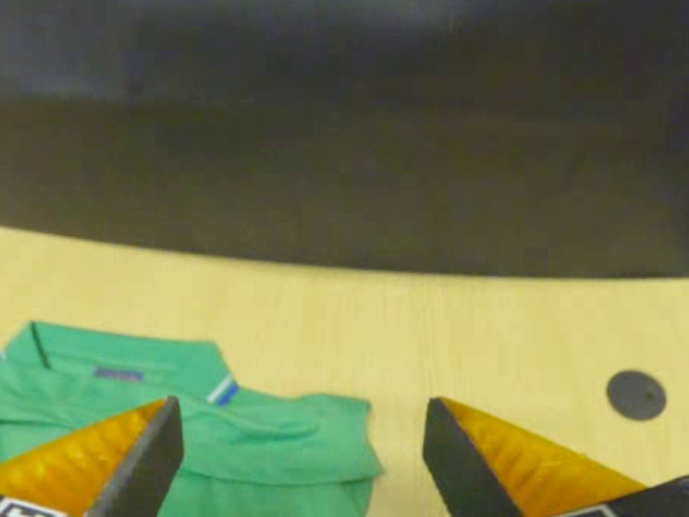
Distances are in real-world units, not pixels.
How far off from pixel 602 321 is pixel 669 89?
0.222m

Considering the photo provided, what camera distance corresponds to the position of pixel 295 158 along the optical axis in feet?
1.043

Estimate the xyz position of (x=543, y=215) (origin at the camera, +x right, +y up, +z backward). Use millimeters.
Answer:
(153, 33, -352)

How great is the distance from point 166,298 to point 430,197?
222 mm

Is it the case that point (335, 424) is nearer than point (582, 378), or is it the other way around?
point (335, 424)

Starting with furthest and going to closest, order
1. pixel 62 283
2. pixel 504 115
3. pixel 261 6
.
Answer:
pixel 62 283
pixel 504 115
pixel 261 6

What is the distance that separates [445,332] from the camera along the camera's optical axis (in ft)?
1.204

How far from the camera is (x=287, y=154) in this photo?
0.315m

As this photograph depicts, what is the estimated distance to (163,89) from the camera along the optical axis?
27.6cm

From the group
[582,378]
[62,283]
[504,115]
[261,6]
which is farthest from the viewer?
[62,283]

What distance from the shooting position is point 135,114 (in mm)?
291

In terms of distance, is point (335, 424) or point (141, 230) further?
point (141, 230)

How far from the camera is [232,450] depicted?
26.3cm

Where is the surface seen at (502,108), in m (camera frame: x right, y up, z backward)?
(0.099, 0.102, -0.277)

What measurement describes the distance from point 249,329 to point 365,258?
0.117 m

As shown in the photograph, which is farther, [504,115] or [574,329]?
[574,329]

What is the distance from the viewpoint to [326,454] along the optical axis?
0.268 meters

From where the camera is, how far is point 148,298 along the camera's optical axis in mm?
370

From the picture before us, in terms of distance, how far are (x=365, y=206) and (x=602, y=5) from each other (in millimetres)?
224

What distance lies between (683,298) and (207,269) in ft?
1.486

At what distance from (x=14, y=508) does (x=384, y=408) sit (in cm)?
26.0

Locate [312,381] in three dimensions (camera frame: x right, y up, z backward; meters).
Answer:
(-0.020, -0.095, -0.322)

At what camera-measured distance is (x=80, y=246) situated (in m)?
0.408
